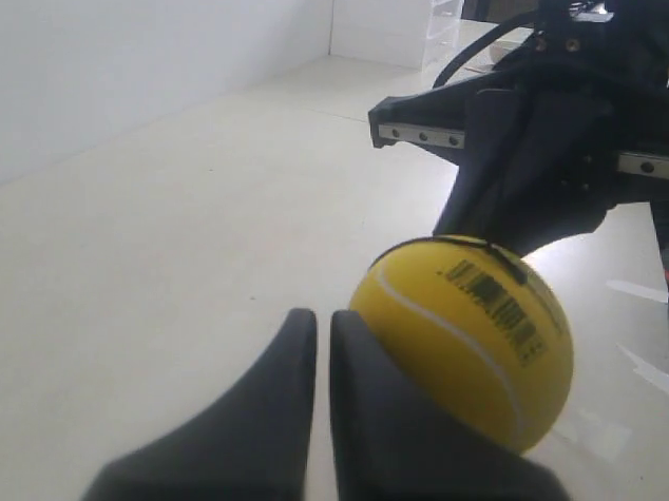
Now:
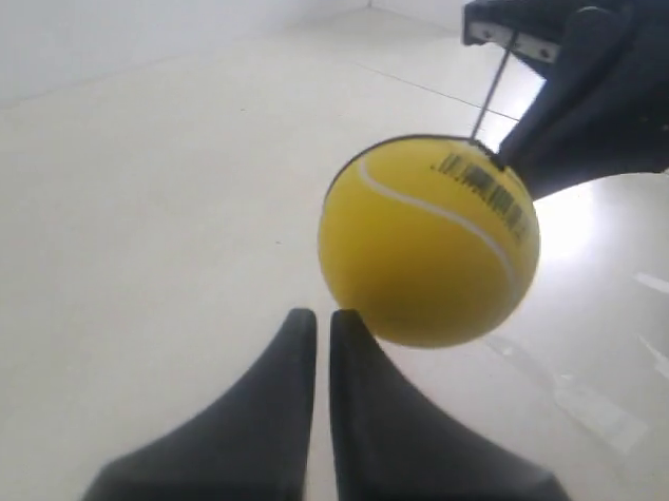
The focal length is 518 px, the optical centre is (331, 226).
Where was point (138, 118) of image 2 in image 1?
[111, 190]
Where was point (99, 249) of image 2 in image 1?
[80, 324]
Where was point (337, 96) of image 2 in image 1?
[303, 144]
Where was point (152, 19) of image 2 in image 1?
[117, 94]
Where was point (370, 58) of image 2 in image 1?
[333, 104]
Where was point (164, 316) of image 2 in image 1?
[147, 384]
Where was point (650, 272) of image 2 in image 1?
[620, 278]
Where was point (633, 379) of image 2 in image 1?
[614, 386]
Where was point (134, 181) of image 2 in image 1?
[111, 253]
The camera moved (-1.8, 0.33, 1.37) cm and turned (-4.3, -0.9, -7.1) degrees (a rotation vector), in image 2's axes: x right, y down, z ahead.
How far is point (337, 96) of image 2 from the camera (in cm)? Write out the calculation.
Same point in image 1: (303, 144)
Lens distortion: small
With the camera's turn undone = (303, 144) rotated by (4.3, 0.9, 7.1) degrees = (324, 101)
Parallax in x = 324 - 337 = -13 px
Pixels from centre = 324 - 331 = -7 px
Depth = (focal length × move right - pixels from centre × move ahead) / parallax = (518 × (-1.8) - (-7) × 1.37) / (-13) = (-932.4 - (-9.59)) / (-13) = -922.81 / (-13) = 71.0 cm
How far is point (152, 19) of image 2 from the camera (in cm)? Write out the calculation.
Same point in image 1: (117, 94)
Lens distortion: small
With the camera's turn undone = (117, 94) rotated by (4.3, 0.9, 7.1) degrees = (142, 27)
Parallax in x = 142 - 152 = -10 px
Pixels from centre = 142 - 331 = -189 px
Depth = (focal length × move right - pixels from centre × move ahead) / parallax = (518 × (-1.8) - (-189) × 1.37) / (-10) = (-932.4 - (-258.93)) / (-10) = -673.47 / (-10) = 67.3 cm
